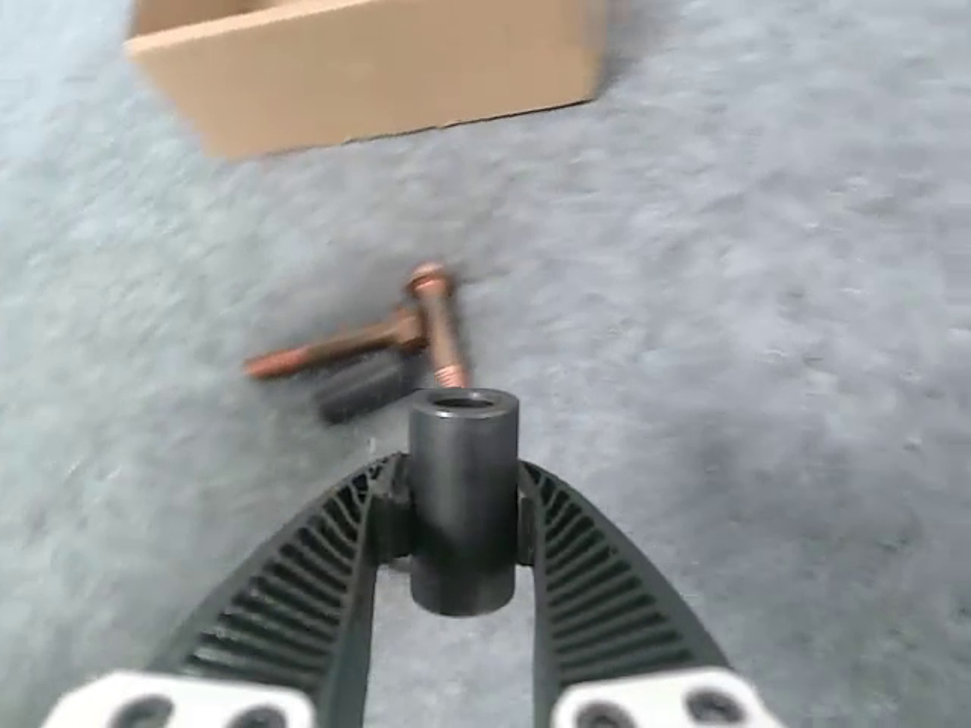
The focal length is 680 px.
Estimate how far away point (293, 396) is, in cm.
26.5
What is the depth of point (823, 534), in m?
0.20
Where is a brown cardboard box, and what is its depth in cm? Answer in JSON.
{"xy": [264, 75], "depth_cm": 28.6}
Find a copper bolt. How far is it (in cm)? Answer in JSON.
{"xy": [402, 332], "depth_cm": 25.2}
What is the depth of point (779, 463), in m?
0.21
